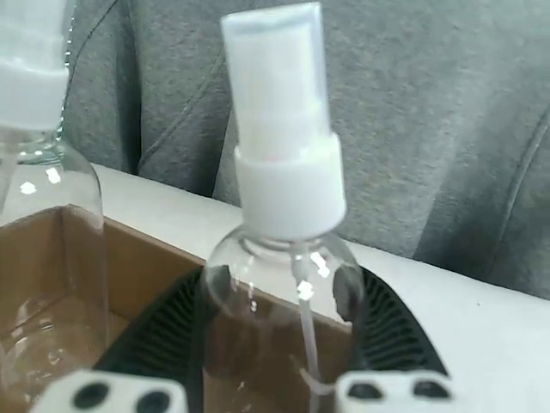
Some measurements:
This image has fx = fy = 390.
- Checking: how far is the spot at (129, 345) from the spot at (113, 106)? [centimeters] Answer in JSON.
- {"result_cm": 37.2}
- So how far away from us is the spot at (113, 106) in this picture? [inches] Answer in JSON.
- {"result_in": 16.0}
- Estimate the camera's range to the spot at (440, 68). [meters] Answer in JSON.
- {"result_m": 0.253}
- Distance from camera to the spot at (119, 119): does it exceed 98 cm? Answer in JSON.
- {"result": false}
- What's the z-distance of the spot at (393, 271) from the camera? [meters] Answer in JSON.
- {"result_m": 0.270}
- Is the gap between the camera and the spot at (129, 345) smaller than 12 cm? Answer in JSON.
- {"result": true}
